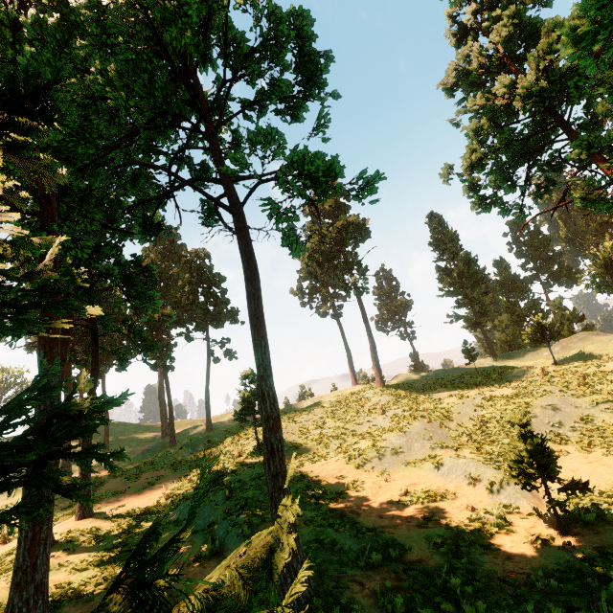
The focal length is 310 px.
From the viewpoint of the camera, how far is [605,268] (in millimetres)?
41875

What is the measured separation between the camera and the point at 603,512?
970cm

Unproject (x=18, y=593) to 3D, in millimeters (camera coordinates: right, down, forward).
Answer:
(-7894, 7868, 8406)

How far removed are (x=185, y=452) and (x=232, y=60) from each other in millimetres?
32039

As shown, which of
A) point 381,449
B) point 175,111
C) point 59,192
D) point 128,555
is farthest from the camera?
point 381,449

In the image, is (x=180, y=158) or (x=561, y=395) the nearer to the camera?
(x=180, y=158)

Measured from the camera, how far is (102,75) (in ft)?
27.7

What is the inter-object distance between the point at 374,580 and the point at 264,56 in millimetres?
15181

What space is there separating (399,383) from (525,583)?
29903 mm

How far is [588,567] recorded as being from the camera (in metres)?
7.66

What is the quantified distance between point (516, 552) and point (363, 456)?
33.2ft

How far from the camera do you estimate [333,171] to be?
7633 millimetres

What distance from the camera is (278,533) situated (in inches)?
88.0

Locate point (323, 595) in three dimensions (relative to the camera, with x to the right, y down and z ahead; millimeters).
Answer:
(401, 6912, 7336)

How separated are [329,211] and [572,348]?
3330cm

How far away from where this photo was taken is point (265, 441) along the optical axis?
27.0 ft

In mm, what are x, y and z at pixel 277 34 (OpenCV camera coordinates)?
(-761, -7074, 7984)

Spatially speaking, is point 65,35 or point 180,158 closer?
point 65,35

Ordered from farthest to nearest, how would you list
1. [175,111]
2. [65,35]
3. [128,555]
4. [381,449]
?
[381,449], [128,555], [175,111], [65,35]

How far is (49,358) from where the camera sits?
1019 cm

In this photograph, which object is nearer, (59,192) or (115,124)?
(115,124)

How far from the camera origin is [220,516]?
13242 mm

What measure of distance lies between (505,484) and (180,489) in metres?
18.4
